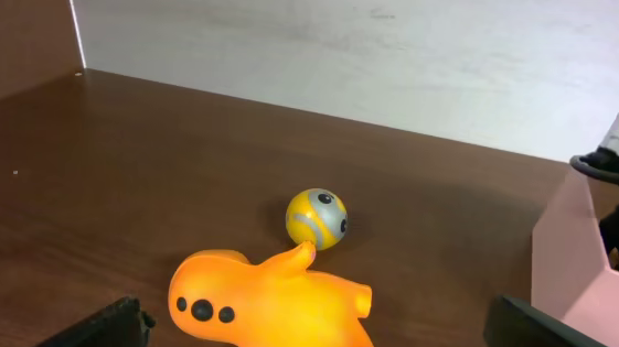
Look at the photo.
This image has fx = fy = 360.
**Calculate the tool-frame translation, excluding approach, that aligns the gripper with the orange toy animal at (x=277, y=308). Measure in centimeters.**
Left by 2.5 centimeters, down by 8.7 centimeters.

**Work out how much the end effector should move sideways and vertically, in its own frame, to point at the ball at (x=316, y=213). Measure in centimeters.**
Left by 0.3 centimeters, down by 8.2 centimeters.

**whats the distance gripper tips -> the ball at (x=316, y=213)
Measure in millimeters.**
Approx. 212 millimeters.

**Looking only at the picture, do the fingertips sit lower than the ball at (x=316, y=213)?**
Yes.

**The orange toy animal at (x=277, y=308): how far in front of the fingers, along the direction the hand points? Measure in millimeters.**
Approx. 90 millimeters.

